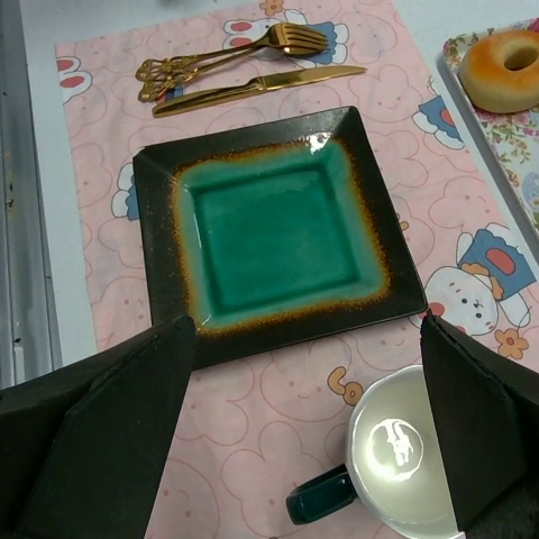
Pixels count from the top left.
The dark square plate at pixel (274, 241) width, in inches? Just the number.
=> 8.0
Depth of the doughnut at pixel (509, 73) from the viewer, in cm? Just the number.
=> 40.3
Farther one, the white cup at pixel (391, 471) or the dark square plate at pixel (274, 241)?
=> dark square plate
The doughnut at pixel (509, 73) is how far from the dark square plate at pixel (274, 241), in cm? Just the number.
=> 26.7
